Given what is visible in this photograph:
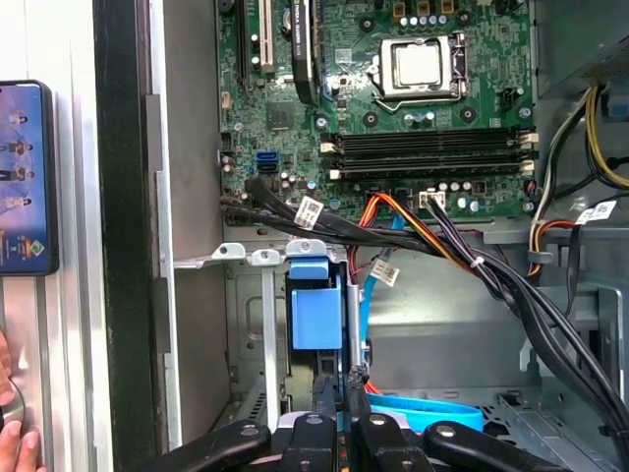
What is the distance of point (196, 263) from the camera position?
0.171 m

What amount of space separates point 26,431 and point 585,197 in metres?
0.519

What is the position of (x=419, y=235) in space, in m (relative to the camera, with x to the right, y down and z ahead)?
(0.070, -0.003, 0.258)

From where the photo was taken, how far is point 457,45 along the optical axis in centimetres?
29.8

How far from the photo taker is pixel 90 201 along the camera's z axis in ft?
1.116

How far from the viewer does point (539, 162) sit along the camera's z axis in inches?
11.91

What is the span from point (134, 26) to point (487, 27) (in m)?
0.265

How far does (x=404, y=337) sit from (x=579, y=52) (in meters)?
0.238

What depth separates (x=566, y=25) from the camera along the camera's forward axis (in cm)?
26.7

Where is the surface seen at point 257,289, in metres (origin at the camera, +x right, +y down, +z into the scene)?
(-0.047, 0.041, 0.326)

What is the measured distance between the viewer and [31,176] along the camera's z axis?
0.329 meters

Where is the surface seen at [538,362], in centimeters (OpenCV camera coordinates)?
(15.3, 8.3, 26.4)

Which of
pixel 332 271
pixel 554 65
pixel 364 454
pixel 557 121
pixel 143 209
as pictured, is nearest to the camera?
pixel 364 454

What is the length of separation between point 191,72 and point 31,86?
0.180 metres

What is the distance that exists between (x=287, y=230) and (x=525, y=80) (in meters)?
0.221

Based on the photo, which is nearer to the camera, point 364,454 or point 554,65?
point 364,454

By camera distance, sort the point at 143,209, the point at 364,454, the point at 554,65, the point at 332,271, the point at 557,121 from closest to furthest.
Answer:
the point at 364,454 < the point at 143,209 < the point at 332,271 < the point at 554,65 < the point at 557,121

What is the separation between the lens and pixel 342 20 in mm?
306

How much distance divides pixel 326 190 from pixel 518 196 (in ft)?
0.490

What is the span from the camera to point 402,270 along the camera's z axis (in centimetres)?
32.3

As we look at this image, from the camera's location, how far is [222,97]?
31.1cm

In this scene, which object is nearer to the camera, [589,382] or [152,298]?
[152,298]
